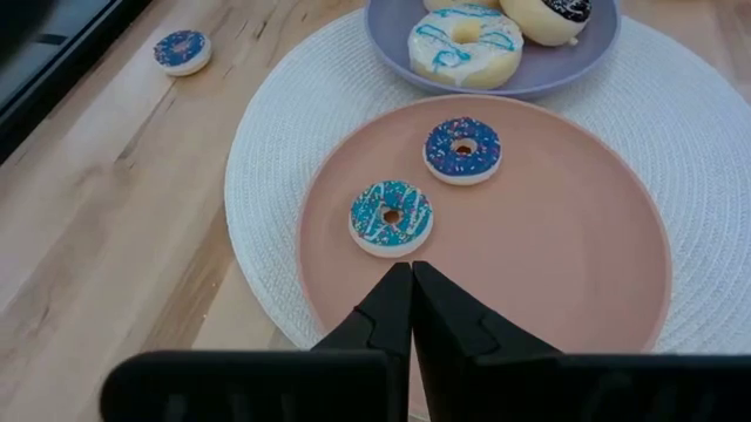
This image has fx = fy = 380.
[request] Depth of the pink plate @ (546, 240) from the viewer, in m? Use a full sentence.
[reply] Looking through the camera, the pink plate @ (546, 240) is about 0.219 m away.
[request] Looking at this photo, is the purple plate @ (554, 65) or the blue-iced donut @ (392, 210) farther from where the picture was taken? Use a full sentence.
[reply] Of the purple plate @ (554, 65) and the blue-iced donut @ (392, 210), the more distant from the viewpoint is the purple plate.
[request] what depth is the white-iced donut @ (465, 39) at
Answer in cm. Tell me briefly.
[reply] The white-iced donut @ (465, 39) sits 27.7 cm from the camera.
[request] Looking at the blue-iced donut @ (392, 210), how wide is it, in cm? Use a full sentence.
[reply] Side to side, the width of the blue-iced donut @ (392, 210) is about 4.7 cm.
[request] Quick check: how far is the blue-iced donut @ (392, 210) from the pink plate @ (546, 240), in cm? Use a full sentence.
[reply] distance from the blue-iced donut @ (392, 210) to the pink plate @ (546, 240) is roughly 9.1 cm
